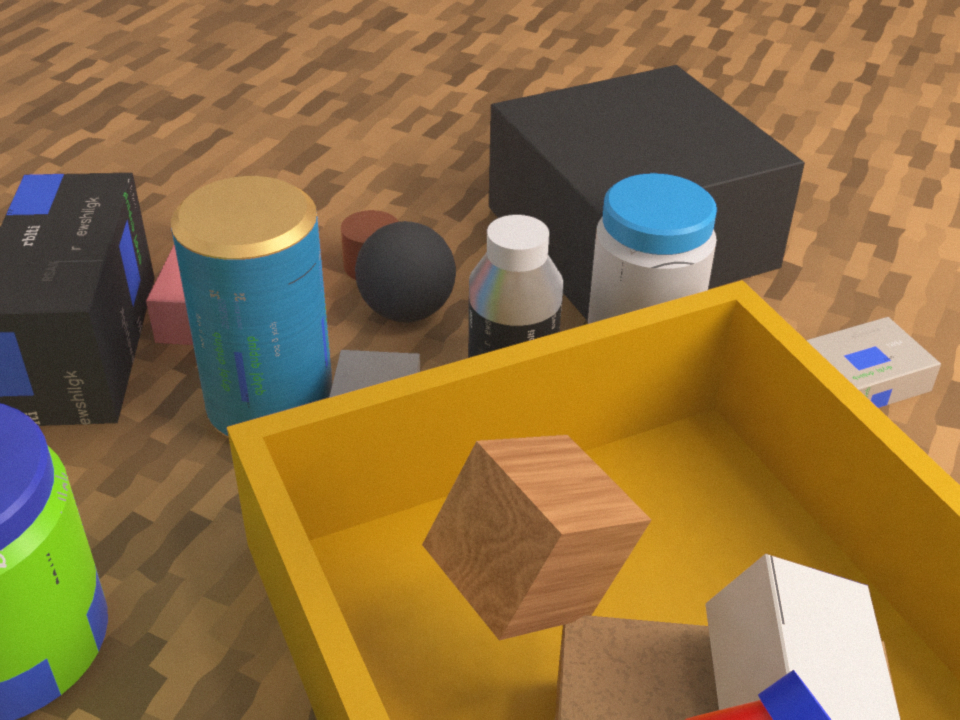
**Question:** Give an estimate of the distance between the box at pixel [634, 135] and the jar at pixel [651, 244]. Give it in inches. Format: JSON
**Answer:** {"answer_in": 5.4}

**Question:** Checking: how far is the can at pixel [253, 297] from my camera right now? Give it in inches. Format: JSON
**Answer:** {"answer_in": 20.3}

**Question:** How much distance separates the camera from point [619, 501]? Give it in inches. Format: JSON
**Answer:** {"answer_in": 16.8}

